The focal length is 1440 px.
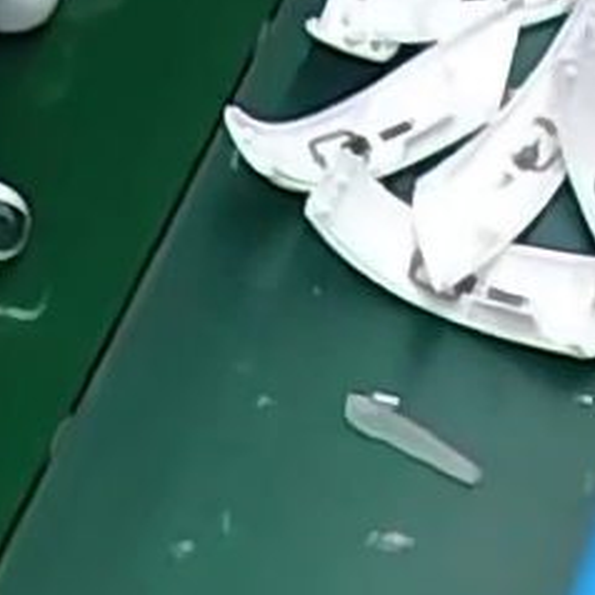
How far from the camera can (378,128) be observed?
27.99 inches

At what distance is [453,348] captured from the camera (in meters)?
0.658

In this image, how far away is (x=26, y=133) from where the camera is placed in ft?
2.490

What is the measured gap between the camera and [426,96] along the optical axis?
27.58 inches

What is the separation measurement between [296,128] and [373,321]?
0.371ft

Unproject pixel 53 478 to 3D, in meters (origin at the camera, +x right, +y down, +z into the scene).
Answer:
(-0.102, 0.076, 0.613)

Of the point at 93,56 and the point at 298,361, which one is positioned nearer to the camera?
the point at 298,361

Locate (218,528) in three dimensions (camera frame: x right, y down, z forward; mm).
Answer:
(-33, 98, 619)

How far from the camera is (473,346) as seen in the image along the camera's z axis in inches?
25.93

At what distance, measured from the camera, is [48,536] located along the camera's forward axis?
0.604 meters

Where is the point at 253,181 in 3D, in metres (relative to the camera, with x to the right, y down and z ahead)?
(-0.020, -0.053, 0.656)

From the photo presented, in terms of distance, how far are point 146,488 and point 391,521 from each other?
105 millimetres

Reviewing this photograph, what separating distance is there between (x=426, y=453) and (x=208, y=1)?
0.931ft

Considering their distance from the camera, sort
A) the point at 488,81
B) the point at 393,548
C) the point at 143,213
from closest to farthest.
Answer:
the point at 393,548, the point at 488,81, the point at 143,213

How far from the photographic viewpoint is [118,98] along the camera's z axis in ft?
2.472

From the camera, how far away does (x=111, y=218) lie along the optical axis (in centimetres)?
76.8

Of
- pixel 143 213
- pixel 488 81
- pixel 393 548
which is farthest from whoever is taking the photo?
pixel 143 213

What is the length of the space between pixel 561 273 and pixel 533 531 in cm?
12.2

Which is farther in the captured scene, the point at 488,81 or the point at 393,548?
the point at 488,81

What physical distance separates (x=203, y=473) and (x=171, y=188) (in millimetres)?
195

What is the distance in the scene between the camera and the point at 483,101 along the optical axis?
701mm

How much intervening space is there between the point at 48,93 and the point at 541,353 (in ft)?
0.954
